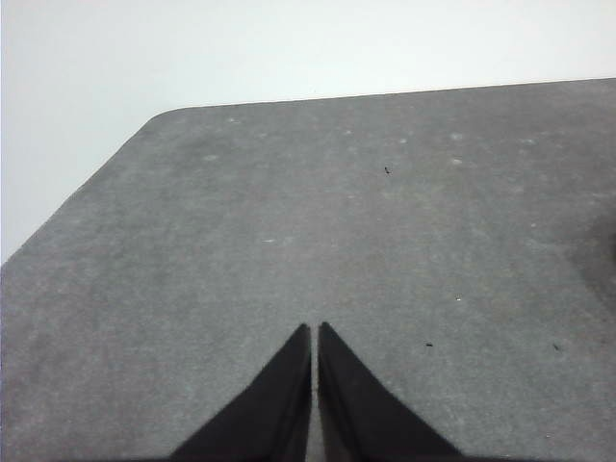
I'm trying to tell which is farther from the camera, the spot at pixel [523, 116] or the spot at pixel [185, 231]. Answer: The spot at pixel [523, 116].
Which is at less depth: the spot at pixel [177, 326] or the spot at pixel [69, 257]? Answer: The spot at pixel [177, 326].
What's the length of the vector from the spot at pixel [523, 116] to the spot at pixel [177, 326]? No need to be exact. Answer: 50 cm.
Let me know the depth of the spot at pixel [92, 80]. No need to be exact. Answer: 68 cm.
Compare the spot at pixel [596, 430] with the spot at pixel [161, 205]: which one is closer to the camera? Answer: The spot at pixel [596, 430].
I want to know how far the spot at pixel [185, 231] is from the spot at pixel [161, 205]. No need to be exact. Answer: 6 cm.
